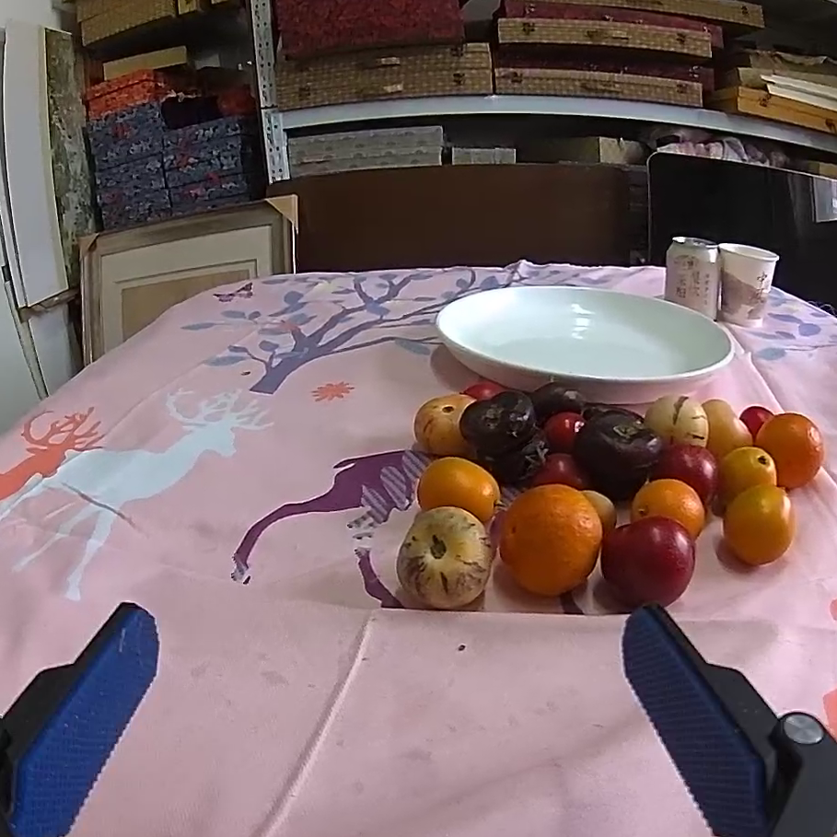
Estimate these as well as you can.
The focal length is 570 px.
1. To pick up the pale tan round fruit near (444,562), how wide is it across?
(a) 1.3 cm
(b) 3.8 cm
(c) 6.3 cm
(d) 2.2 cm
(b) 3.8 cm
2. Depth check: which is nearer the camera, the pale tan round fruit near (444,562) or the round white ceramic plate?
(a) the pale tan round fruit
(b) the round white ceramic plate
(a) the pale tan round fruit
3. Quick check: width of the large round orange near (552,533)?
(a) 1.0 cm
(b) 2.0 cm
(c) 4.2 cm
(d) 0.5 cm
(c) 4.2 cm
